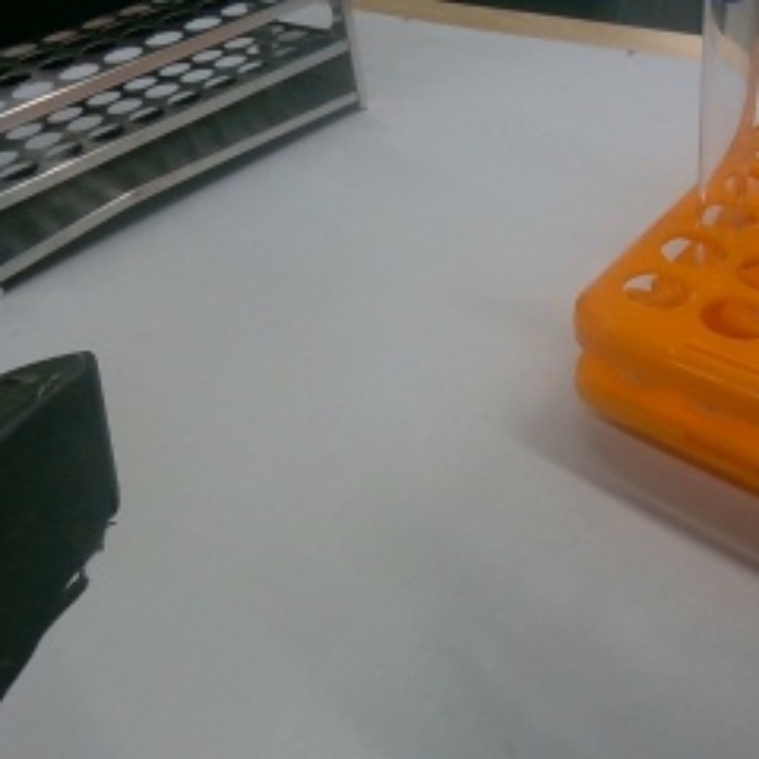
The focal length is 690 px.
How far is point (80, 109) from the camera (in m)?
0.35
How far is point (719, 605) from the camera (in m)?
0.17
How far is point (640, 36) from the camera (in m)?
0.52
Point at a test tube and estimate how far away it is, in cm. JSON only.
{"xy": [725, 115], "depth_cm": 18.8}
